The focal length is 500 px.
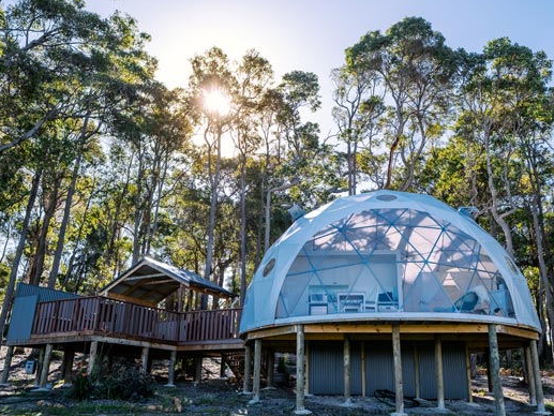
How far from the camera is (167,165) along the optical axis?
29808mm

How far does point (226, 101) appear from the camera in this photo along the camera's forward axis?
28.2 meters

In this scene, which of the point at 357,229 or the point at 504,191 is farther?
the point at 504,191

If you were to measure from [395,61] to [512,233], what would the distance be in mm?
13671

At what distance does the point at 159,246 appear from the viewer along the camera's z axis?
101ft

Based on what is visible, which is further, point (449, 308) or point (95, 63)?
point (95, 63)

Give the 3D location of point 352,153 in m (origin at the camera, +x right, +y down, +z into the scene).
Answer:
(4.18, -3.02, 27.79)

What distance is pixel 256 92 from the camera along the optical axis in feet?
93.9

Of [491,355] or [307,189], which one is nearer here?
[491,355]

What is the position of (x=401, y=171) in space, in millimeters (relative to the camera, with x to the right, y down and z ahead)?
(7420, -2206, 29690)

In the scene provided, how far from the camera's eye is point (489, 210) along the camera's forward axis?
27.2 metres

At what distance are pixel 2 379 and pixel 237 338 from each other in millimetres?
7581

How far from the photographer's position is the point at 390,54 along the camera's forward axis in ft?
83.4

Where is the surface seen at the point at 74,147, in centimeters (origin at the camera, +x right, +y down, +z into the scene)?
(-800, -239, 1984)

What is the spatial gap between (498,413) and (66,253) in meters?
32.5

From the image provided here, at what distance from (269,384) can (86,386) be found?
5670 mm

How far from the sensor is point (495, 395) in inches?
436

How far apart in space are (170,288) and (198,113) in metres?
12.2

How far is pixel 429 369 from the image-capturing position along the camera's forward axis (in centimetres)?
1399

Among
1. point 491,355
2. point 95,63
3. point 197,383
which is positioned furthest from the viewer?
point 95,63

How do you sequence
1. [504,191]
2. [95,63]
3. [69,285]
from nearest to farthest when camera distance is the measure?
[95,63]
[504,191]
[69,285]

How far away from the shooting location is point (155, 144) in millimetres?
28678

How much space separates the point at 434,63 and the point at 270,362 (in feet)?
56.4
